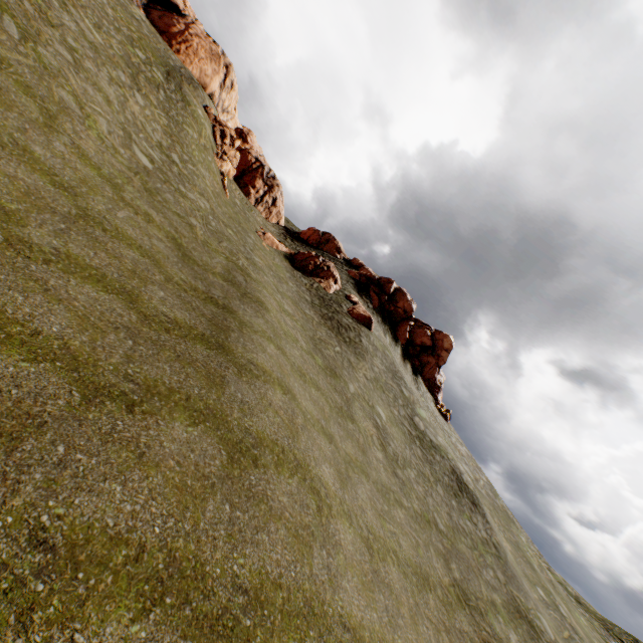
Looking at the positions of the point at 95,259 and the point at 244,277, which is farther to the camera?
the point at 244,277

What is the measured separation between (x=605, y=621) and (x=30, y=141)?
62.0 meters

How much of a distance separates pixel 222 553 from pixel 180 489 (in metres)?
1.29

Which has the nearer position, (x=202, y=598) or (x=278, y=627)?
(x=202, y=598)

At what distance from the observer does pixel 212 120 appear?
3350 cm

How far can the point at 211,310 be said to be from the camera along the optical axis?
1182 centimetres

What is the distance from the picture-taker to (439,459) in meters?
23.7

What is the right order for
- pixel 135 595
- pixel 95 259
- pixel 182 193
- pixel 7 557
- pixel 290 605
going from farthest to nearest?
pixel 182 193 > pixel 95 259 > pixel 290 605 > pixel 135 595 > pixel 7 557

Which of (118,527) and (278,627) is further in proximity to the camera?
(278,627)

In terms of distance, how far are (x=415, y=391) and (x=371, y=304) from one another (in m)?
11.2

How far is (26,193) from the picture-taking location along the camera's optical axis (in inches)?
333

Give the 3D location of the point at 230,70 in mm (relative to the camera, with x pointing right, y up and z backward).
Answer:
(-17013, 46903, -60156)

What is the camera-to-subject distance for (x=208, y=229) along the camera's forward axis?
62.5ft

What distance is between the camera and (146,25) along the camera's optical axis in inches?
1203

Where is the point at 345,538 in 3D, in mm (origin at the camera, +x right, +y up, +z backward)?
(655, -6003, -8914)

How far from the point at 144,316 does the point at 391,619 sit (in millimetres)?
10504

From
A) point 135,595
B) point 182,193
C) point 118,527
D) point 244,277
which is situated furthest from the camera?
point 182,193

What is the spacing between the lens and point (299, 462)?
29.7 feet

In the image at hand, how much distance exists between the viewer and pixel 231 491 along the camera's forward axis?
6516mm

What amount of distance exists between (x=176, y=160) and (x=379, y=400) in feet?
70.6

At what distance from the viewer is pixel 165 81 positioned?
25562 millimetres

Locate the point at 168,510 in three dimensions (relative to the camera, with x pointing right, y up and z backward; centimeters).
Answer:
(-253, -312, -530)

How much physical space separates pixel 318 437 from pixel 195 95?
34401 mm
